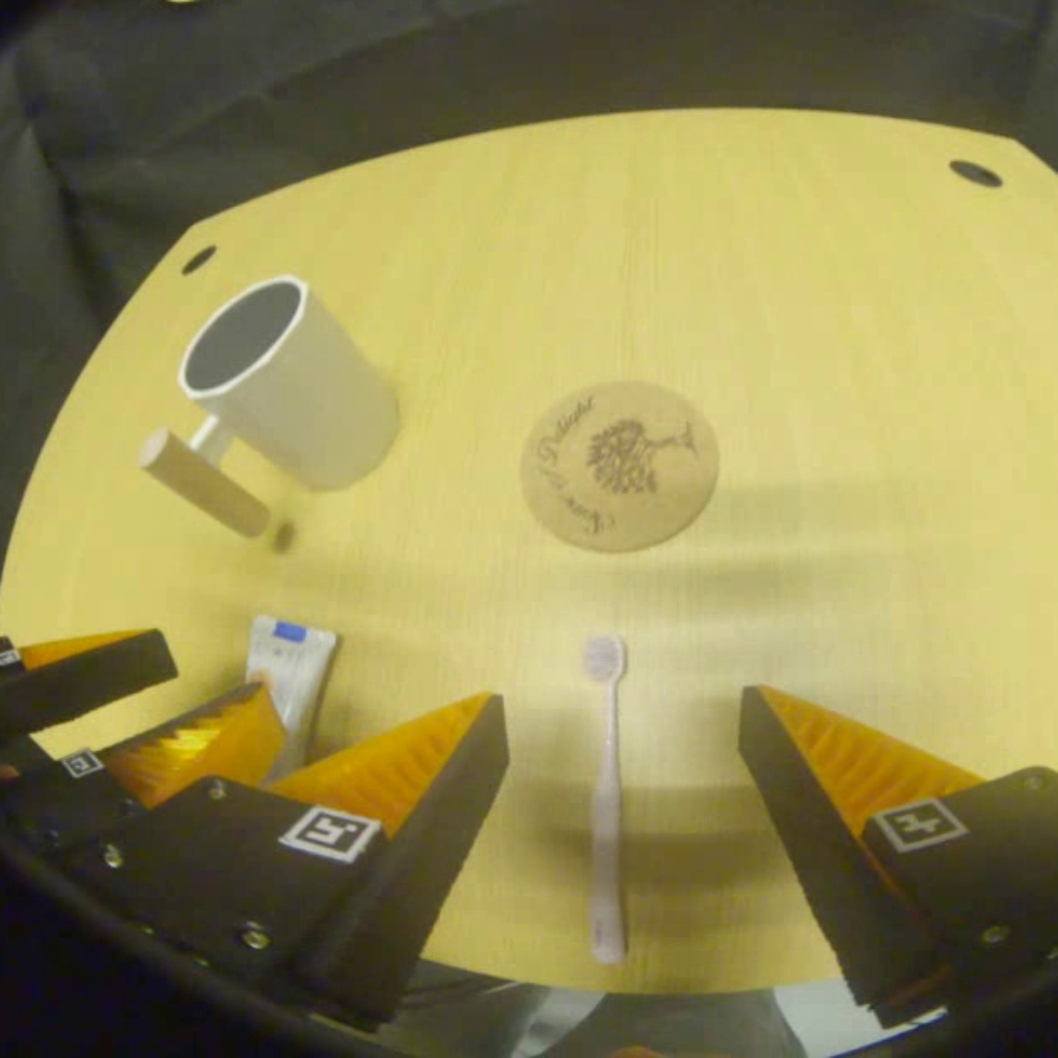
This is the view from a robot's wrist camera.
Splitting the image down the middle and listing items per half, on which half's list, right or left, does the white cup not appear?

right

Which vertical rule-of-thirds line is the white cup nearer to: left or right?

left

